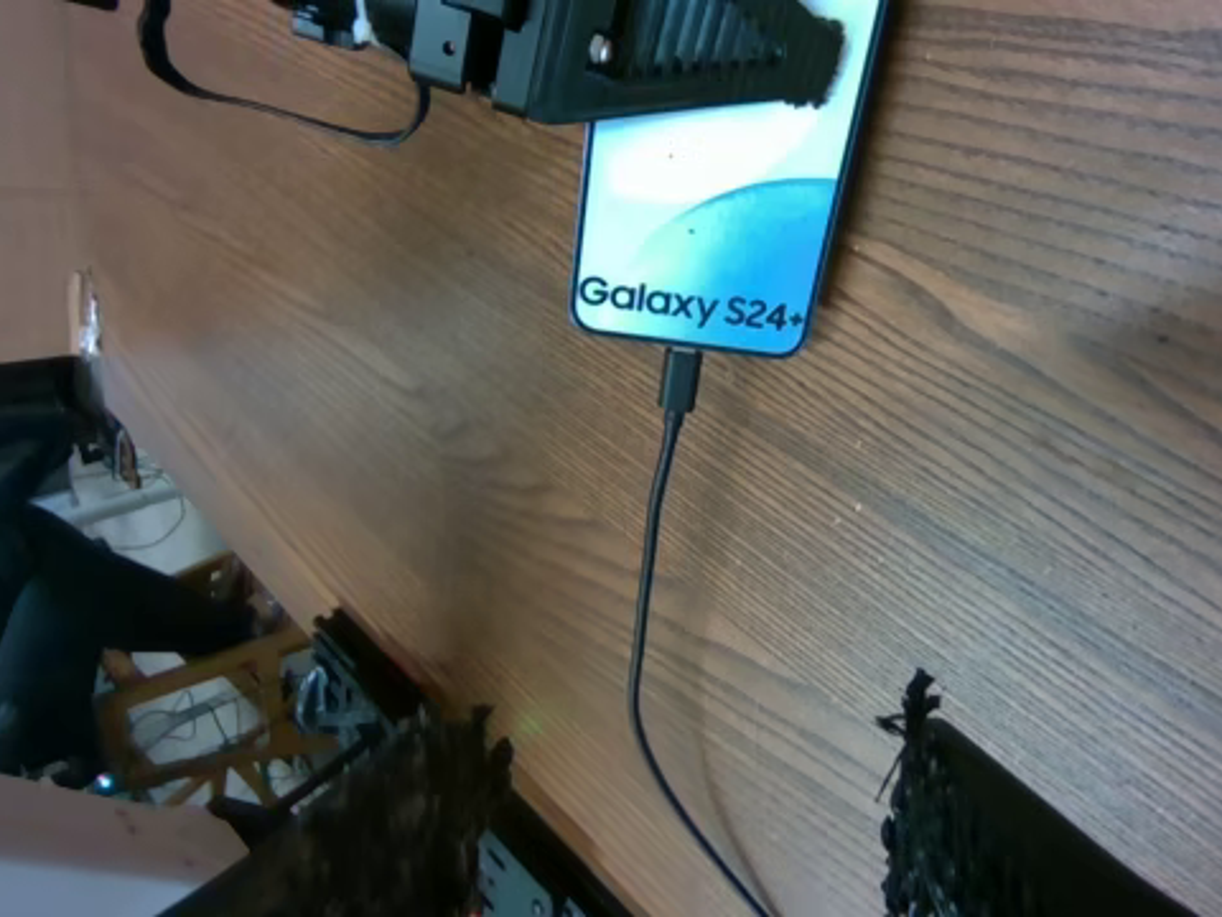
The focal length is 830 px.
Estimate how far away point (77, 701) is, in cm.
145.5
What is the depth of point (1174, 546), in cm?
22.8
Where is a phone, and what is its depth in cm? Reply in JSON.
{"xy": [714, 182], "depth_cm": 25.3}
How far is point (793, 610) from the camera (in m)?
0.317
